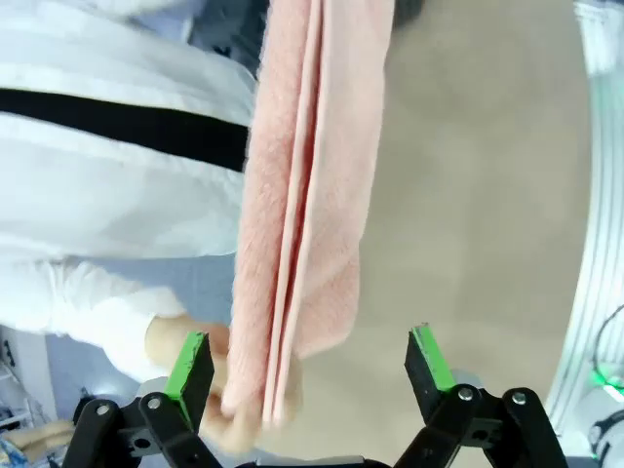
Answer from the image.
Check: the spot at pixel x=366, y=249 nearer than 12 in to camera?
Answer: Nope.
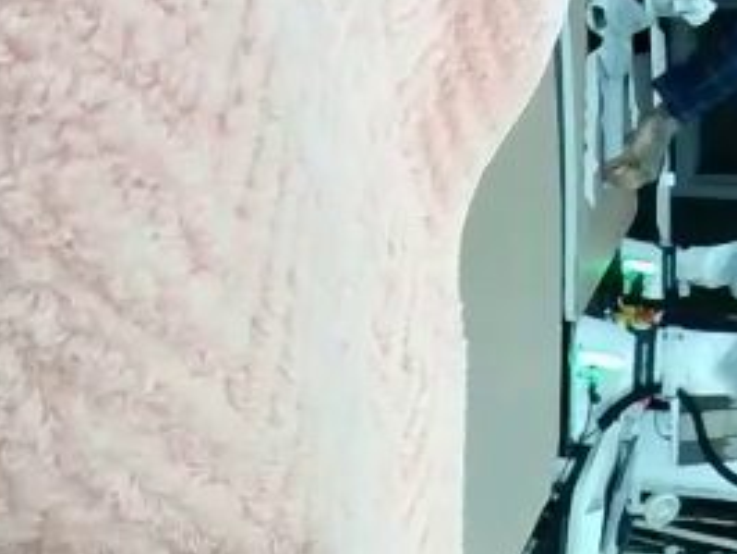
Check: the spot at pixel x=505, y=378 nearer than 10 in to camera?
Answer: Nope.
